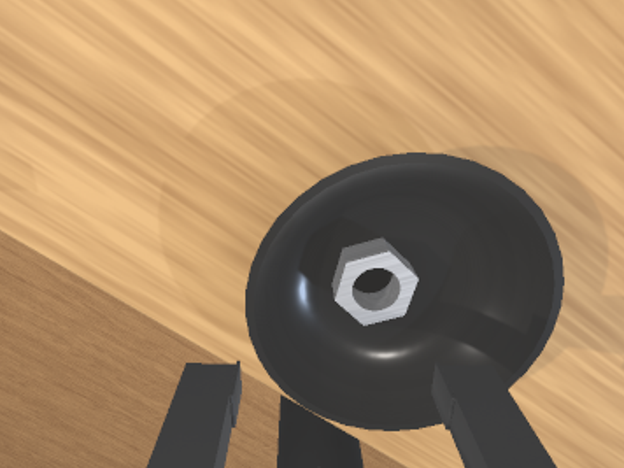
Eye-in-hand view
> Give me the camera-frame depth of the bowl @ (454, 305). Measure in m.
0.177 m
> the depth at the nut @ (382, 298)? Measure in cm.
16.7 cm
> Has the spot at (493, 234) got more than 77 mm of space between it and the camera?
yes
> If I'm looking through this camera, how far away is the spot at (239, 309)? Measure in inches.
7.0 in
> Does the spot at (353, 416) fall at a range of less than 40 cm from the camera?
yes
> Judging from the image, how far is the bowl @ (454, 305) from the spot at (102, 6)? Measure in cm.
15.8 cm
